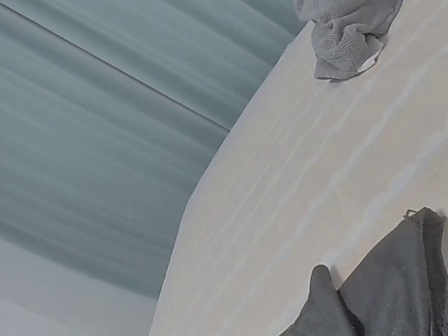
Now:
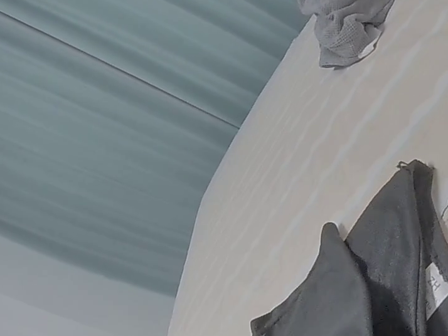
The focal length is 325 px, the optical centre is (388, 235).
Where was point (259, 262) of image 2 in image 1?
[242, 290]
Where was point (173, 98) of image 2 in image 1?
[163, 98]
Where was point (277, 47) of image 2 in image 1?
[271, 53]
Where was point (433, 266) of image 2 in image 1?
out of view
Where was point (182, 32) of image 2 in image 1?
[176, 31]
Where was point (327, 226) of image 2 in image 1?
[318, 268]
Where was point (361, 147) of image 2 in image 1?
[358, 176]
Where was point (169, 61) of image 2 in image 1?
[161, 59]
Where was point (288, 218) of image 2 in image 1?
[275, 245]
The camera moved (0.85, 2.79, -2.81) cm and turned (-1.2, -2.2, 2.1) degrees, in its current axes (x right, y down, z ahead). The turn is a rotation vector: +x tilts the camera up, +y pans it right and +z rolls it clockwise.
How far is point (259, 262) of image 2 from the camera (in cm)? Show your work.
Same point in image 1: (242, 290)
Lens distortion: too large to triangulate
Estimated depth ≈ 39.6 cm
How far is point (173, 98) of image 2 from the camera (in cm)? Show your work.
Same point in image 1: (163, 98)
Lens distortion: too large to triangulate
Estimated depth ≈ 139.2 cm
